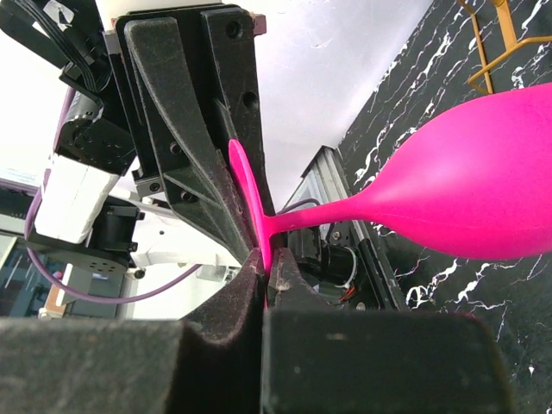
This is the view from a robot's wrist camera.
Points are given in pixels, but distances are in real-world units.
(1) Could you work out the distance between the spot at pixel (243, 104) and the spot at pixel (119, 256)? A rough figure will do.
Solution: 0.38 m
(2) Could you work out the distance between the spot at pixel (440, 255) and the spot at pixel (439, 81)? A rough figure will do.
Solution: 0.26 m
(3) Could you work out the distance between the spot at pixel (530, 128) and the spot at pixel (368, 50)? A rough figure will do.
Solution: 0.60 m
(4) What's the camera depth reading for the spot at pixel (485, 116)? A rough figure will do.
Solution: 0.14 m
(5) the depth at the spot at pixel (439, 81)? A rough figure will do.
Solution: 0.53 m
(6) Who's closer to the camera, the spot at pixel (368, 50) or the spot at pixel (530, 128)?
Solution: the spot at pixel (530, 128)
